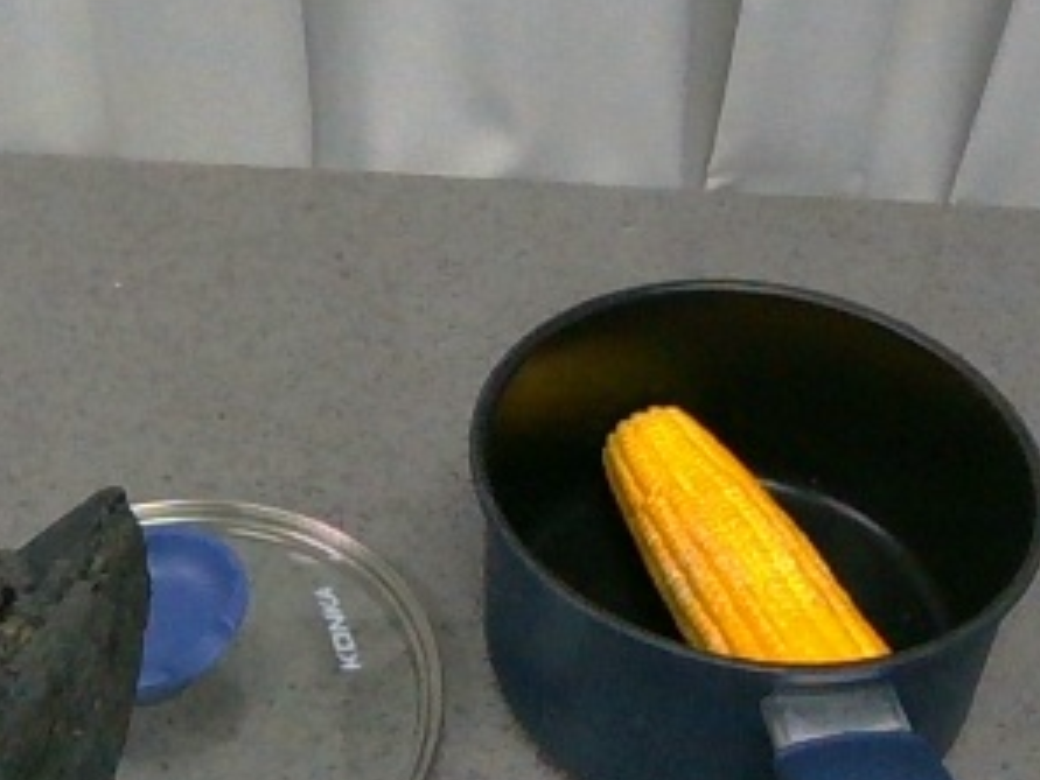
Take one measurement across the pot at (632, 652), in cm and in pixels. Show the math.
Actual span ≈ 13.0 cm
Edge pixels: (523, 725), (976, 683)
Apparent span = sqrt((976 - 523)^2 + (725 - 683)^2) = 455 px
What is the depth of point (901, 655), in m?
0.349
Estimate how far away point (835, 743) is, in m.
0.324
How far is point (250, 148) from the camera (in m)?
0.700
